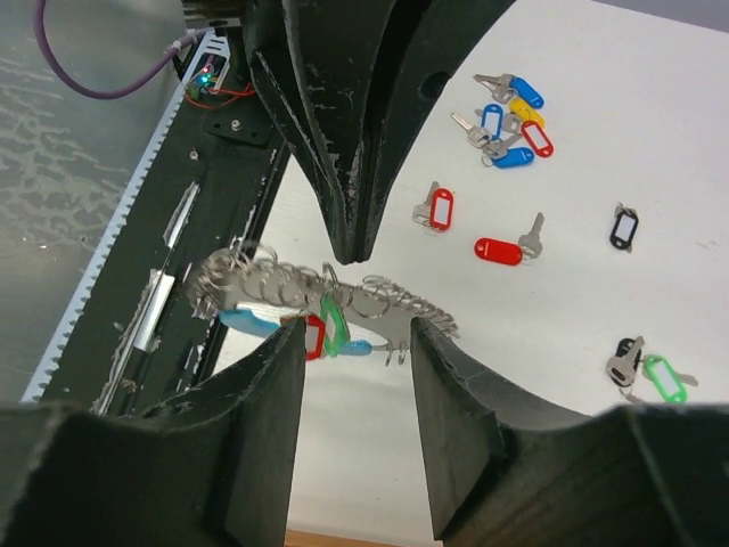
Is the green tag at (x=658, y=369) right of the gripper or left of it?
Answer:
Right.
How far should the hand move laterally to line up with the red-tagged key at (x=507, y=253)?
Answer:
144 mm to the right.
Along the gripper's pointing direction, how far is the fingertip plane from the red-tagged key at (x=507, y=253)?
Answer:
About 212 mm.
